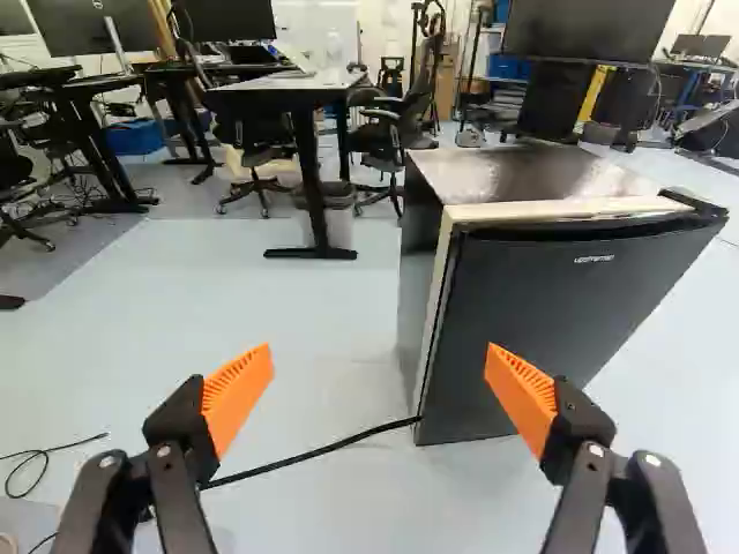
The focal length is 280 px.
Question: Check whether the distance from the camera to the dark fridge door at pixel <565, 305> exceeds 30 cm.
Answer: Yes.

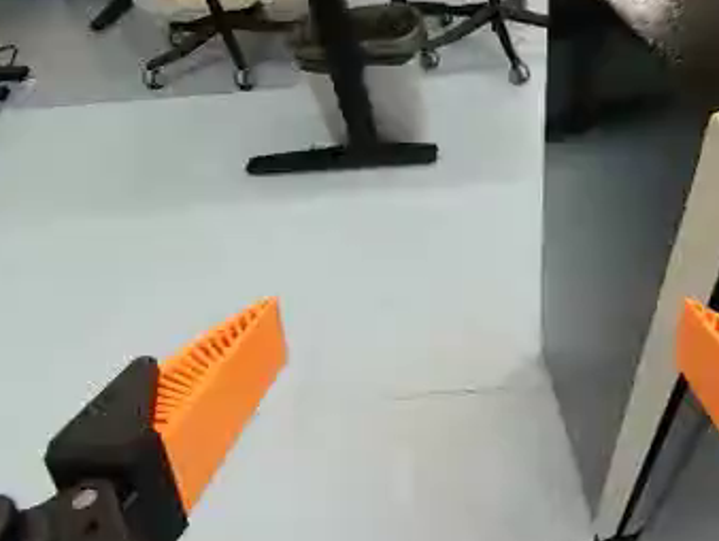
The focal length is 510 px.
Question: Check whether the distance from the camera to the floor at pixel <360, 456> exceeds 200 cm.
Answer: No.

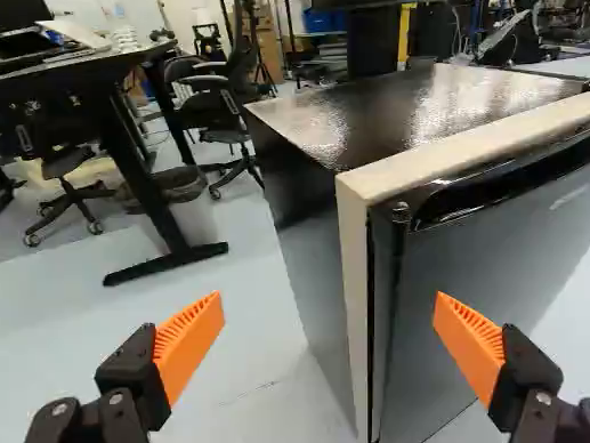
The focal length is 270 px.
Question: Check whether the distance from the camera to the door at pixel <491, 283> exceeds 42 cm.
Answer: No.

